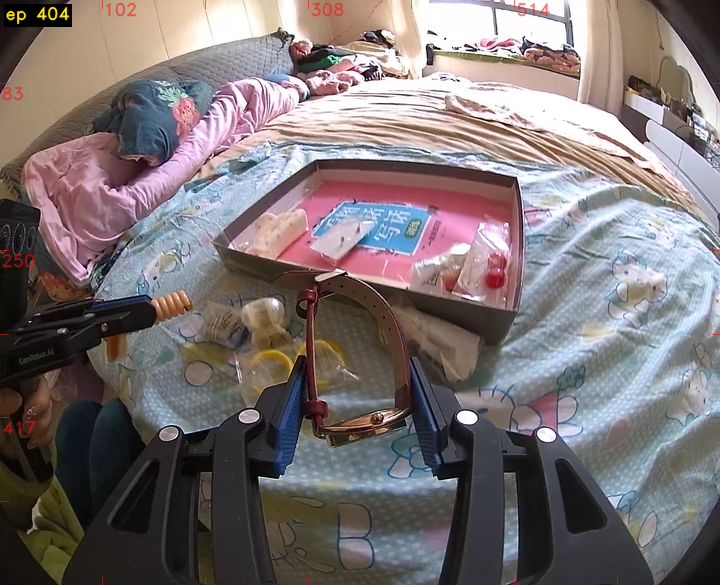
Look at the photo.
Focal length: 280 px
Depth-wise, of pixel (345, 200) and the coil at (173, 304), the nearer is the coil at (173, 304).
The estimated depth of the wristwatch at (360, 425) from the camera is 0.095 m.
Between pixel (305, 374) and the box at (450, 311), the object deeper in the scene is the box at (450, 311).
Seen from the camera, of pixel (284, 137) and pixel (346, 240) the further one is pixel (284, 137).
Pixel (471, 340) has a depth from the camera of 0.176 m.
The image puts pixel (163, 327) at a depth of 0.255 m.
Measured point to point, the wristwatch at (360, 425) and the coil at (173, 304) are 0.144 m apart.
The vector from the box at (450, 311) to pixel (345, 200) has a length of 0.239 m.
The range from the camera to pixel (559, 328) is 0.183 m.
